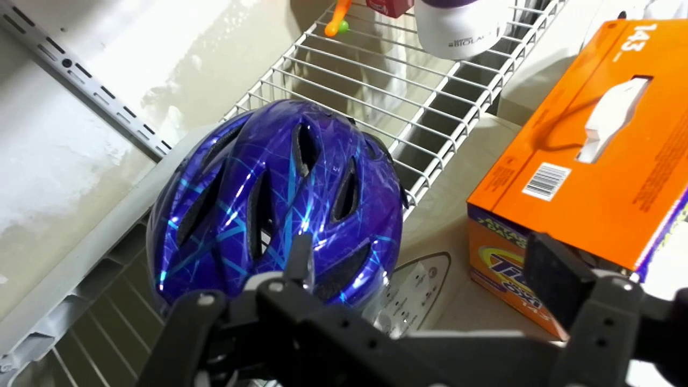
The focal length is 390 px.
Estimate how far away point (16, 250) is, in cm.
45.3
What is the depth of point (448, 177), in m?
0.650
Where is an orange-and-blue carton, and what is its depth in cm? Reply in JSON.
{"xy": [586, 145], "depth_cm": 37.7}
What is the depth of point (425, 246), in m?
0.581
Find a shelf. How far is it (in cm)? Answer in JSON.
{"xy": [473, 112], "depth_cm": 42.3}
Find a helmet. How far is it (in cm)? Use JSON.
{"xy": [284, 182], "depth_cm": 27.1}
